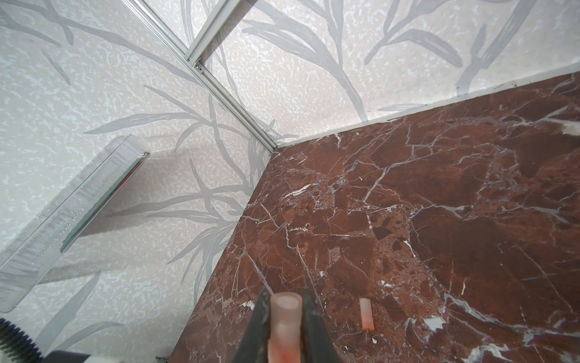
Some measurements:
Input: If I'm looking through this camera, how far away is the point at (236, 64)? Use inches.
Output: about 23.6in
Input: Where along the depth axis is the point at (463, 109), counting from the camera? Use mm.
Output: about 375mm
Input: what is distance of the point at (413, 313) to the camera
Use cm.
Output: about 26.6cm
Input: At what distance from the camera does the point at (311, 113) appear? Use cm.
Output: about 63.2cm
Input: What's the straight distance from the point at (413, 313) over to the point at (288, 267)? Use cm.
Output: about 23.6cm
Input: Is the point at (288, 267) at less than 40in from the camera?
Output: yes
